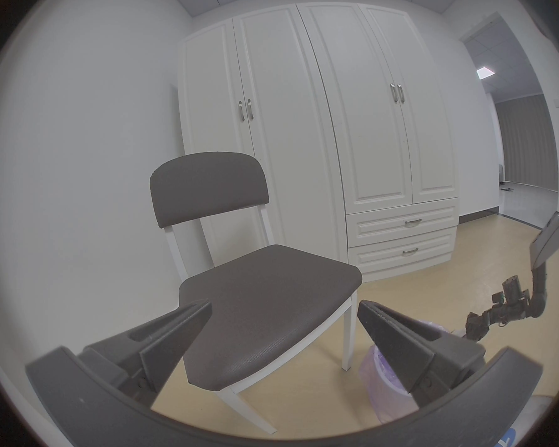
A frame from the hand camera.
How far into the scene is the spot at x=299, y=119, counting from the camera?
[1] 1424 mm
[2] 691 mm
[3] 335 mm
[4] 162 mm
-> 2
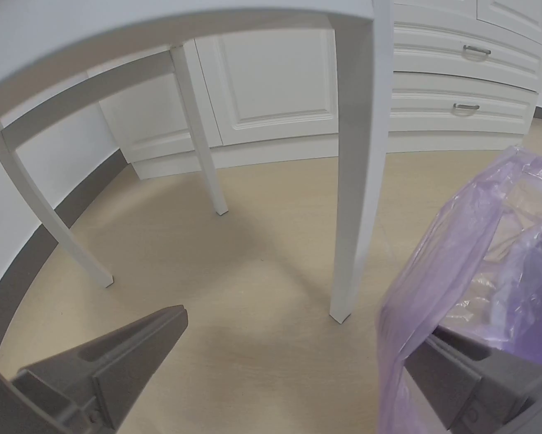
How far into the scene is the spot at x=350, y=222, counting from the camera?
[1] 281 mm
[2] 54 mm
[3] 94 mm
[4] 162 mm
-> 4
